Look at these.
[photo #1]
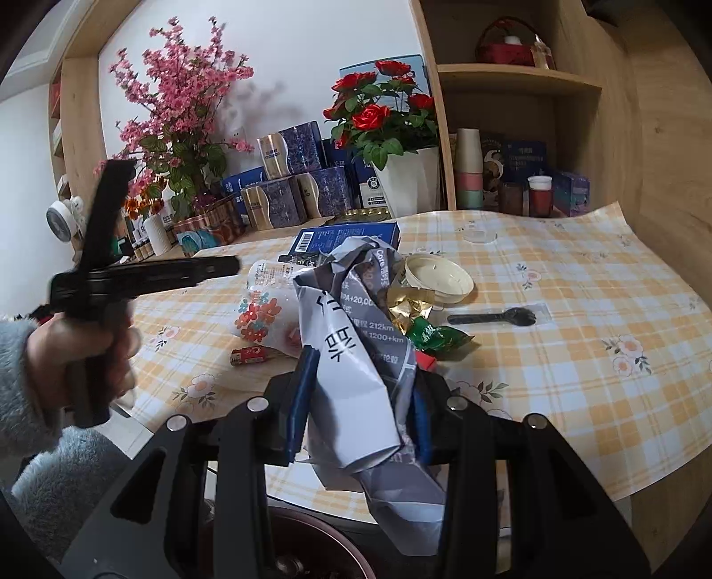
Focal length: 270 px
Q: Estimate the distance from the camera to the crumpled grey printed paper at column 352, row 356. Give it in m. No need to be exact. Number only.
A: 0.10
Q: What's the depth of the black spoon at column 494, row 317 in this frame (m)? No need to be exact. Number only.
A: 0.28
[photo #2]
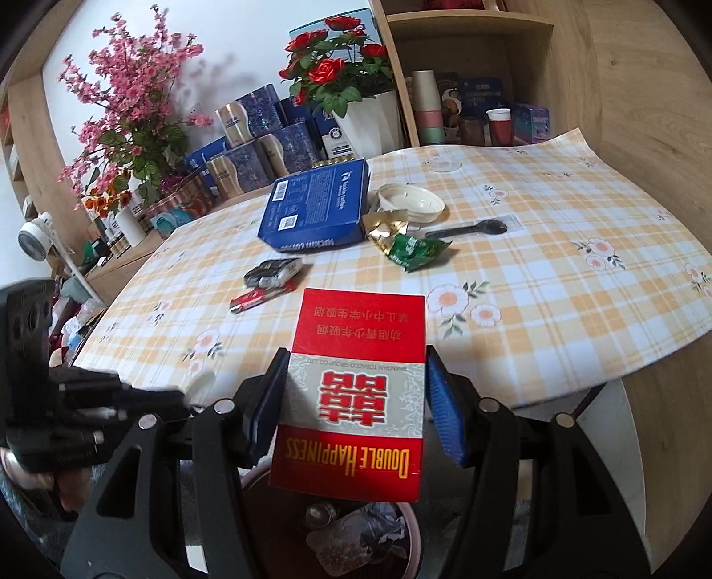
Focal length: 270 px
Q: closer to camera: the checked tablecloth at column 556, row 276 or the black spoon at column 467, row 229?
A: checked tablecloth
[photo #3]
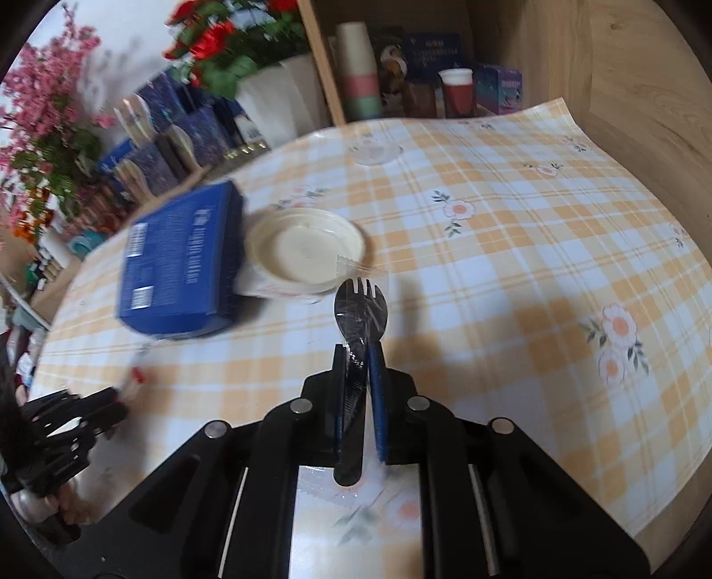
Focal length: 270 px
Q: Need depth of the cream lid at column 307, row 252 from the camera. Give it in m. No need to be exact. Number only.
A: 0.23
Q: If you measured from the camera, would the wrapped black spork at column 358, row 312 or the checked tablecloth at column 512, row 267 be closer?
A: wrapped black spork
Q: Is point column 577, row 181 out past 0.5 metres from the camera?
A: no
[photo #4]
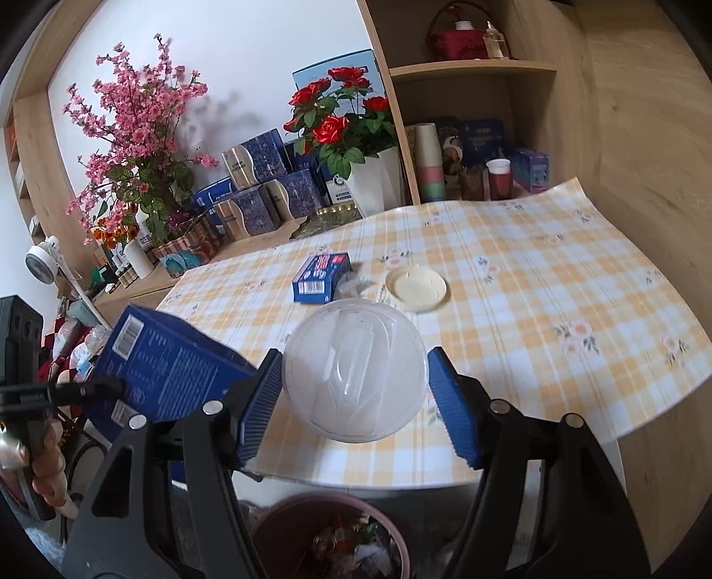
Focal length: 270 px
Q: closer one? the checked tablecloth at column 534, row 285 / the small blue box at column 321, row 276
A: checked tablecloth
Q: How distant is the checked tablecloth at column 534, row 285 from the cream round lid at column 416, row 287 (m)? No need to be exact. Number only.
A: 0.19
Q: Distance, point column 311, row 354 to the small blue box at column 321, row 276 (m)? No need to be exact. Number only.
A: 0.34
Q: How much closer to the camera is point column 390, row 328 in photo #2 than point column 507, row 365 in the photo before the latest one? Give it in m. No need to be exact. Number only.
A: 0.03
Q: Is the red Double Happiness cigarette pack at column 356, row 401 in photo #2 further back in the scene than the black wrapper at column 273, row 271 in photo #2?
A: no
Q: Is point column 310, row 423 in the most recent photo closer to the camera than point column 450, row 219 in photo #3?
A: yes
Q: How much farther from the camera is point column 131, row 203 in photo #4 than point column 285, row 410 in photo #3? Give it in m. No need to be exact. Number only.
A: 0.83
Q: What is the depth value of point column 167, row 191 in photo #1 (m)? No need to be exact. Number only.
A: 1.10
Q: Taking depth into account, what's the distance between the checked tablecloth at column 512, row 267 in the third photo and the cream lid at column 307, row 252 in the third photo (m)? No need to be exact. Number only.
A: 0.17
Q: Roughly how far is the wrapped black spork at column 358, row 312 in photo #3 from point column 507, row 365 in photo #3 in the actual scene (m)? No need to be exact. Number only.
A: 0.10
